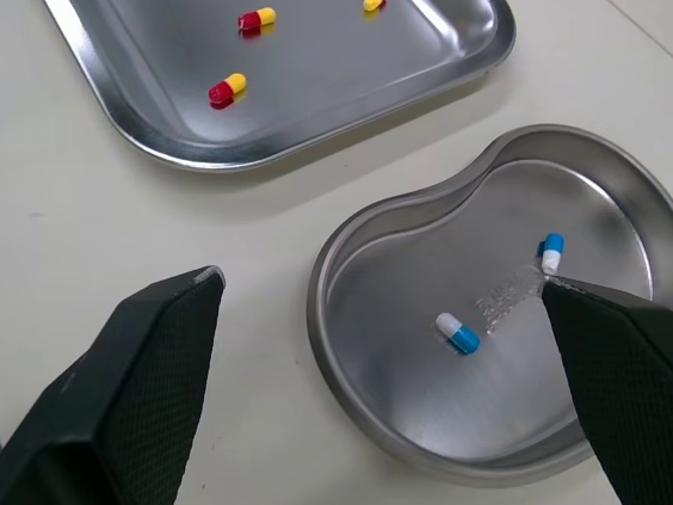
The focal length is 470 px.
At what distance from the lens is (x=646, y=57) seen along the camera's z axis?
0.283 meters

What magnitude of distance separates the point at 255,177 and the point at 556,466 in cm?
15.7

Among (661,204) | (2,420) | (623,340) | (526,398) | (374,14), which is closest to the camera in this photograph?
(623,340)

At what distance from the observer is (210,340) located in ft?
0.312

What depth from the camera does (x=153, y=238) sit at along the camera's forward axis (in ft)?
0.607

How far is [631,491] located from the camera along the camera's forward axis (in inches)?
2.78

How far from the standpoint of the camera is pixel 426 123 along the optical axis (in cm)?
23.1

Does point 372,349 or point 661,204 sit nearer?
point 372,349

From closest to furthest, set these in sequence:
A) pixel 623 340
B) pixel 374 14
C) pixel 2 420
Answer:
pixel 623 340, pixel 2 420, pixel 374 14

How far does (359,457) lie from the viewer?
6.30 inches

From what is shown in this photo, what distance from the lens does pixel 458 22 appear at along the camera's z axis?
25.6 centimetres

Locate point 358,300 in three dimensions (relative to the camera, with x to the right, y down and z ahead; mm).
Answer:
(9, 19, 186)

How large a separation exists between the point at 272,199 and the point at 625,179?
0.163 m

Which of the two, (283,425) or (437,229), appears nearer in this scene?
(283,425)

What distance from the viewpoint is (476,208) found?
0.693 ft

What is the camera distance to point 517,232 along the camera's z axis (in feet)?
0.688

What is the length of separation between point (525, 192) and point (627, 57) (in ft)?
0.467

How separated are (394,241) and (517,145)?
7.5 centimetres

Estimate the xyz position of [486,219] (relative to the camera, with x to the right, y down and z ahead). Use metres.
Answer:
(0.068, -0.015, 0.210)

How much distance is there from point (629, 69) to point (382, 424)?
0.877ft

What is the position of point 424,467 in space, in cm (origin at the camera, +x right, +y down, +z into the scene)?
(2.6, 6.5, 13.9)

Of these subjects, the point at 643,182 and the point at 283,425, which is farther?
the point at 643,182

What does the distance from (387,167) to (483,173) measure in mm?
44
